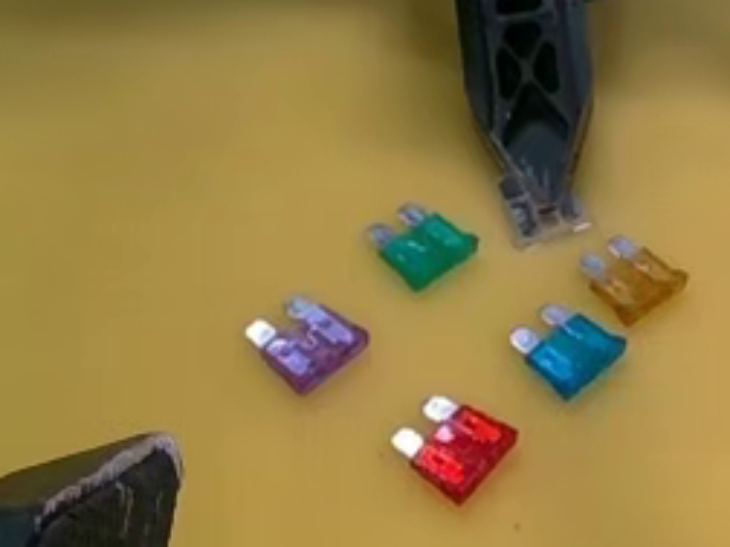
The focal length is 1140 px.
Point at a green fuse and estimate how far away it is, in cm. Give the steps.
Pixel: (427, 247)
Endpoints: (386, 265), (452, 223)
Size in pixels = √((452 − 386)² + (265 − 223)²) = 78 px
Actual size ≈ 1.7 cm
Depth = focal length × actual size / size in pixels = 1140 × 1.7 / 78 = 24.8 cm
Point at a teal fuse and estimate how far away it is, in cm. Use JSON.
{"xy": [572, 354], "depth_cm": 22.2}
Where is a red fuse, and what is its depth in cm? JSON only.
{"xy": [459, 444], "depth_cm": 20.9}
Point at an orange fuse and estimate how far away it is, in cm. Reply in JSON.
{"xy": [635, 285], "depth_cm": 23.4}
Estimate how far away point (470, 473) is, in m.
0.205
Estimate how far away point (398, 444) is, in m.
0.211
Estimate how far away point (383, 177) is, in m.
0.254
